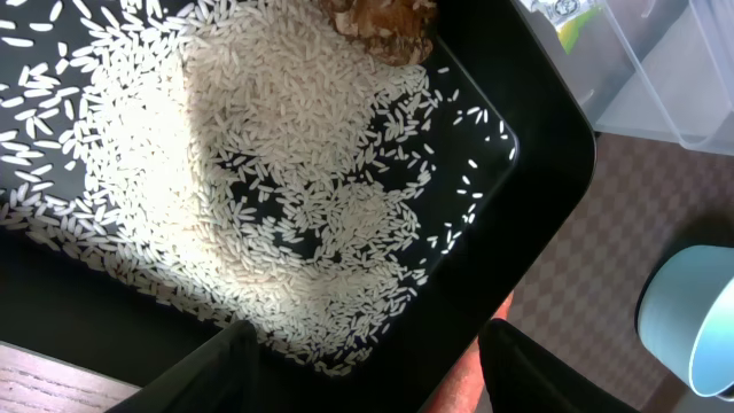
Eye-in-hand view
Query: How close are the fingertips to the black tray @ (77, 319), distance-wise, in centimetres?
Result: I'd put it at 10.0 centimetres.
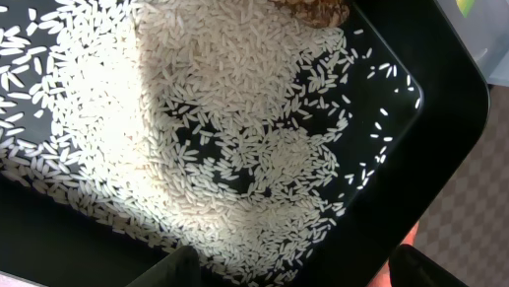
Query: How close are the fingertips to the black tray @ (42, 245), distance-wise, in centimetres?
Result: I'd put it at 10.0 centimetres.
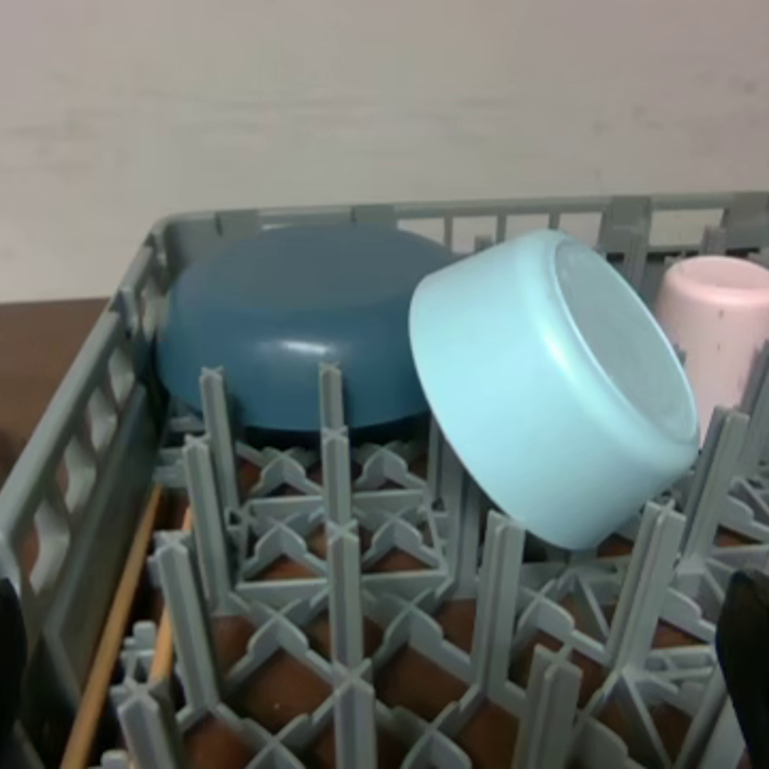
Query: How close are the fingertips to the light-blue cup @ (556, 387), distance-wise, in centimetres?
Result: I'd put it at 12.9 centimetres.
